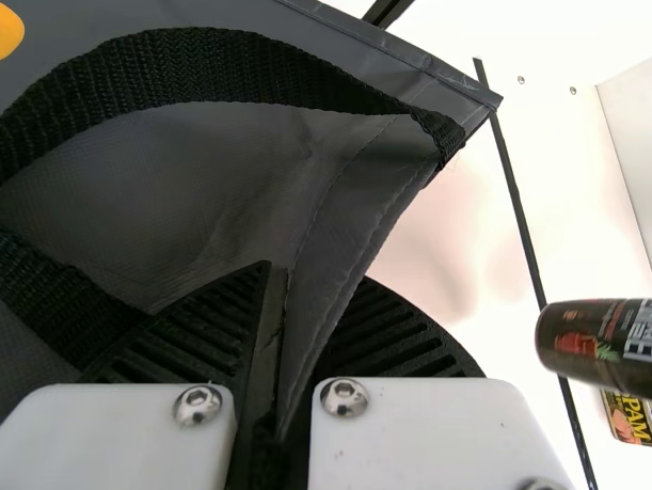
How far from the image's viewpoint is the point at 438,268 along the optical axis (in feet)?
1.422

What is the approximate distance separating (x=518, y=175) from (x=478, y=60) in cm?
16.5

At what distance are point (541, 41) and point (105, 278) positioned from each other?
59.8 centimetres

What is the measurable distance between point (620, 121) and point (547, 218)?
0.953 ft

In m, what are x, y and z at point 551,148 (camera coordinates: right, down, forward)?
(0.322, -0.138, 0.590)

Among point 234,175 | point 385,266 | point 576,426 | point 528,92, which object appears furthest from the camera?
point 528,92

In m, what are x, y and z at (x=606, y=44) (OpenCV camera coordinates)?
(0.398, -0.285, 0.581)

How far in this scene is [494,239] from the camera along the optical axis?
0.487 metres

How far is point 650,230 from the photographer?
65.5cm

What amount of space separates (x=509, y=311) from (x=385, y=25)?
348 mm

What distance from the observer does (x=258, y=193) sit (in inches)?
8.43

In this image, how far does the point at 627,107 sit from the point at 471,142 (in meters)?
0.372

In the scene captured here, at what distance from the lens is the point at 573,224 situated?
1.886 feet

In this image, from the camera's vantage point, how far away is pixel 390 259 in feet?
1.327

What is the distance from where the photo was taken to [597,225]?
23.82 inches

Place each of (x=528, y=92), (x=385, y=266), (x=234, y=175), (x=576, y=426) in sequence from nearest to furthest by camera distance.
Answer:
(x=234, y=175)
(x=385, y=266)
(x=576, y=426)
(x=528, y=92)

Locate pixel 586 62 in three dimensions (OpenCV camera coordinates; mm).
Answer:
(397, -278, 624)

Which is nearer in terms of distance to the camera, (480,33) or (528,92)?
(480,33)

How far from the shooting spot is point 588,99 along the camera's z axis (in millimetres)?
680

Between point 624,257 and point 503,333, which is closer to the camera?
point 503,333

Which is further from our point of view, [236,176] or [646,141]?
[646,141]

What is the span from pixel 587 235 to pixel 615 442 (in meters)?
0.267

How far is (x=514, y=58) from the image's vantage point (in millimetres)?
570
